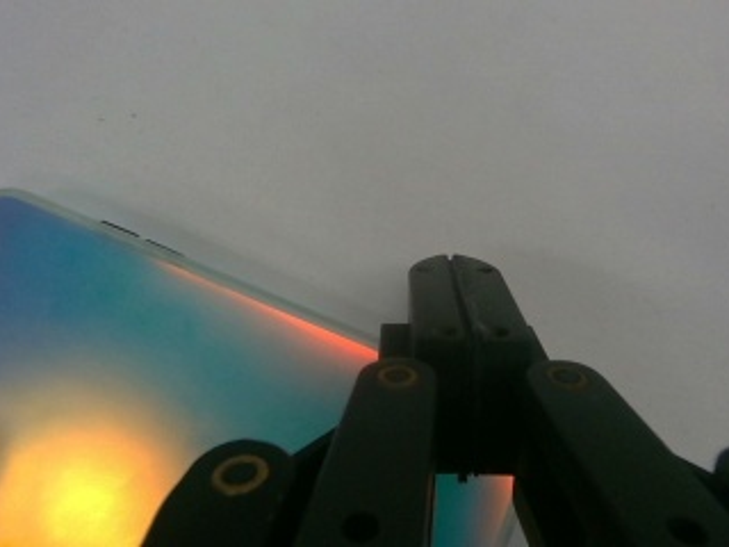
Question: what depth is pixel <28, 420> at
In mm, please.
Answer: 121 mm

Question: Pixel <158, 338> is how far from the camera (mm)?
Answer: 122 mm

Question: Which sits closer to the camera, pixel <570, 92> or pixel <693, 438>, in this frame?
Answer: Pixel <693, 438>

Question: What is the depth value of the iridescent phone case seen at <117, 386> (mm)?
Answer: 120 mm

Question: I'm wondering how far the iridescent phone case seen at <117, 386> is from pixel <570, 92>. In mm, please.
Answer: 136 mm

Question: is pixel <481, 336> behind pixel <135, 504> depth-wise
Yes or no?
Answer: No

